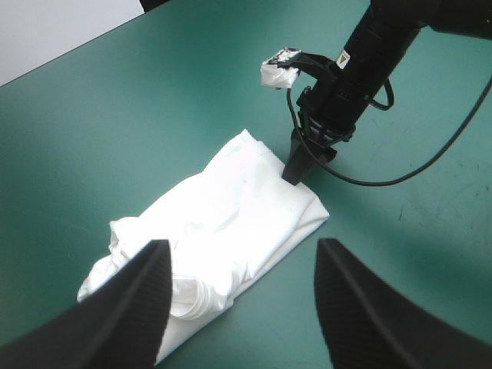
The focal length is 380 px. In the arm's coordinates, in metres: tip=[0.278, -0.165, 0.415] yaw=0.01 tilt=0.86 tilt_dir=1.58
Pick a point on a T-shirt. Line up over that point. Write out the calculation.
T-shirt: pixel (223, 215)
Going straight down, the gripper lands at: (248, 341)
Offset right in the picture ~ -0.027 m
Offset up in the picture ~ 0.141 m
Picture right, in the arm's axes = (cos(yaw), sin(yaw)) = (cos(0.01), sin(0.01)) = (1.000, 0.010)
Picture up, in the arm's axes = (-sin(yaw), cos(yaw)) = (-0.010, 1.000)
Move = offset right * picture right + offset up * picture up = -0.027 * (1.000, 0.010) + 0.141 * (-0.010, 1.000) = (-0.028, 0.141) m
Target = tip + move = (0.278, -0.165) + (-0.028, 0.141) = (0.250, -0.024) m
Length of the move = sqrt((-0.028)**2 + 0.141**2) = 0.144 m
Already lined up (within 0.02 m)? 0.144 >= 0.02, so no
